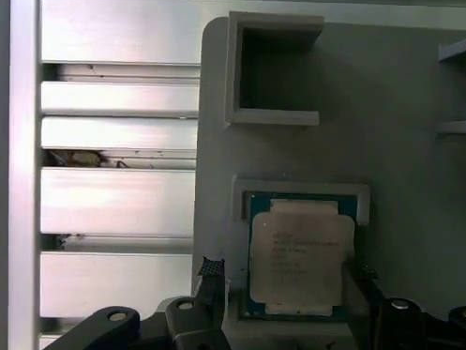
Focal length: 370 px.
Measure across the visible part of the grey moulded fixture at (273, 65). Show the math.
True size ≈ 3.8 cm
Edge pixels: (271, 124), (276, 14)
Size in the image = √((276 - 271)² + (124 - 14)²) = 110 px
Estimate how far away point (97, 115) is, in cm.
17.4
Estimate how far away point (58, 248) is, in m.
0.177
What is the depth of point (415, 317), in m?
0.108
